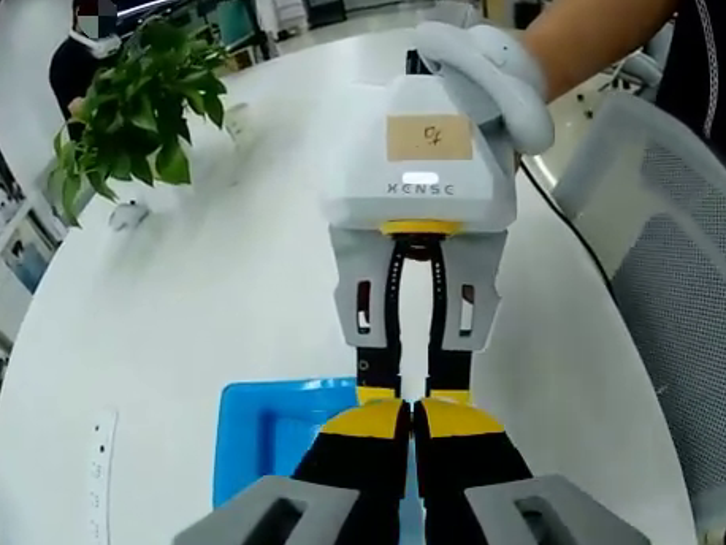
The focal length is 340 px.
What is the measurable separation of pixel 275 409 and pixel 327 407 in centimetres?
5.1

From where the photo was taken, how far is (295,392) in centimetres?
23.9

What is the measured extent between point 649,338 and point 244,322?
1.405 feet

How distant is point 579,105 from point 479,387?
257.5 centimetres

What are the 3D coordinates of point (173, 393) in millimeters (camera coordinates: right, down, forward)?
(-214, 136, 313)

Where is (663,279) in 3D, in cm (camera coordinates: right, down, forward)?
(28.9, 1.3, 22.9)

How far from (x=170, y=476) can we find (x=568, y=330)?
1.350ft

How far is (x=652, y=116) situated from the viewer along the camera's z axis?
214 millimetres

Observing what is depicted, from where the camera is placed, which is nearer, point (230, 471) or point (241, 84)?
point (230, 471)

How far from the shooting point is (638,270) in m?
0.264

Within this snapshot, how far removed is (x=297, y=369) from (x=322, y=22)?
6.671 m

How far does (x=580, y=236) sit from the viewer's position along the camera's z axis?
0.314m

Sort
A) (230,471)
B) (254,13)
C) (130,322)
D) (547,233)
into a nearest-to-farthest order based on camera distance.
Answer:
(230,471), (547,233), (130,322), (254,13)

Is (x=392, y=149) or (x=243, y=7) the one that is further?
(x=243, y=7)

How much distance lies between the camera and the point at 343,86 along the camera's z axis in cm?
78.0

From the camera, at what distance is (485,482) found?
2.26 inches

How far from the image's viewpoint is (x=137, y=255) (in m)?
0.506

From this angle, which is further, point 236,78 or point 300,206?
point 236,78

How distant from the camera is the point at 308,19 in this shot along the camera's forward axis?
16.143ft

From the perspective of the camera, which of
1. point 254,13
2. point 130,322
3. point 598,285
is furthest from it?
point 254,13

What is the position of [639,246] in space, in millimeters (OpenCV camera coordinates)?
(288, -23, 263)

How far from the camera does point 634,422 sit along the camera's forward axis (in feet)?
0.607

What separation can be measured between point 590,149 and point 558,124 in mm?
1949
